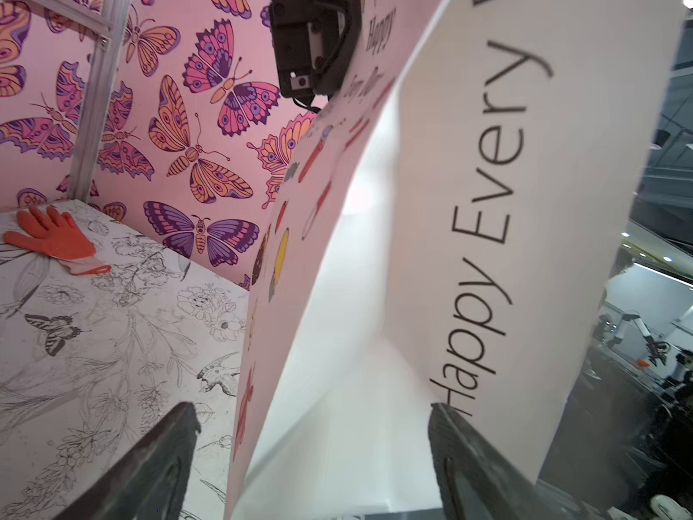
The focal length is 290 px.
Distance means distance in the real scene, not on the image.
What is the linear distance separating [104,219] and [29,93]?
27.2 cm

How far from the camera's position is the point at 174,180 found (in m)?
0.707

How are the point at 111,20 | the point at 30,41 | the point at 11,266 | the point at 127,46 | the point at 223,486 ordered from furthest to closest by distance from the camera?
1. the point at 127,46
2. the point at 111,20
3. the point at 30,41
4. the point at 11,266
5. the point at 223,486

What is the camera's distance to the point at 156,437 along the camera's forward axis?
2.88 inches

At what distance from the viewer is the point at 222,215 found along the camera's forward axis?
735mm

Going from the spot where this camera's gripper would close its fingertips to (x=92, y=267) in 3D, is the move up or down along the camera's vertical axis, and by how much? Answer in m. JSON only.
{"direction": "up", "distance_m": 0.035}

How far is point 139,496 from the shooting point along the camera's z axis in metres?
0.062

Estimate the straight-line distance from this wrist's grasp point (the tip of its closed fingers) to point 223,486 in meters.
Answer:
0.388

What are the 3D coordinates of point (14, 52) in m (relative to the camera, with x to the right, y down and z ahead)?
(-0.597, -0.351, 0.454)

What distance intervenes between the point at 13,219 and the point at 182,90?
1.416ft

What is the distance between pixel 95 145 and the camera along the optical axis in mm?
669

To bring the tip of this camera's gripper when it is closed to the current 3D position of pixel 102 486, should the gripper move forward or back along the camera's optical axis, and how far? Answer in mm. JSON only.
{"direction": "back", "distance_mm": 38}

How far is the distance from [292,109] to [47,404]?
64.2 cm

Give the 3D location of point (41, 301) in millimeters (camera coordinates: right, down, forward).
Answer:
(-496, 63, 424)

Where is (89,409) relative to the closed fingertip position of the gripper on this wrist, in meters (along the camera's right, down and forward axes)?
(-0.325, 0.134, 0.254)

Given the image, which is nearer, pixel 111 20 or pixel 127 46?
pixel 111 20

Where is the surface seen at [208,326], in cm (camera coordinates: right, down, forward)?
(-28.7, 12.8, 57.9)

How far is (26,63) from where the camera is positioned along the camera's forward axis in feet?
1.567

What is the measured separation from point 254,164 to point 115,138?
0.362 metres

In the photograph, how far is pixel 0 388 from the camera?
31.3cm

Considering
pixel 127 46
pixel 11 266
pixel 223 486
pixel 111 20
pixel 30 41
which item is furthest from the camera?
pixel 127 46

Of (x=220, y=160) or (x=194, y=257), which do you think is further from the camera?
(x=194, y=257)

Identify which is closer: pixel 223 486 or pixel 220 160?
pixel 223 486

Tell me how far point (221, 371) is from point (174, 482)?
484 millimetres

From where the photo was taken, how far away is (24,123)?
20.35 inches

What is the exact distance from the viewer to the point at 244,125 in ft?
2.190

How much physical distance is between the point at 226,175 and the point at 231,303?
0.300 m
